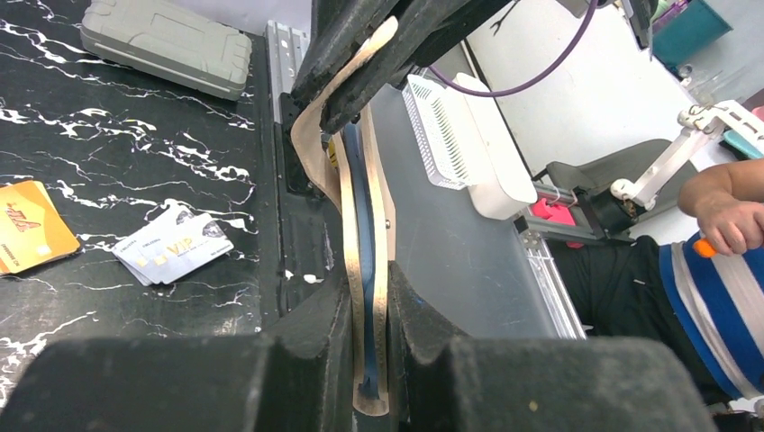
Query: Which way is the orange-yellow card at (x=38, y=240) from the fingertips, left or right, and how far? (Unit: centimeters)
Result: left: 31.0 cm
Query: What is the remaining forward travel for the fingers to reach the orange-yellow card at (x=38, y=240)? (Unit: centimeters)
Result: around 13.1 cm
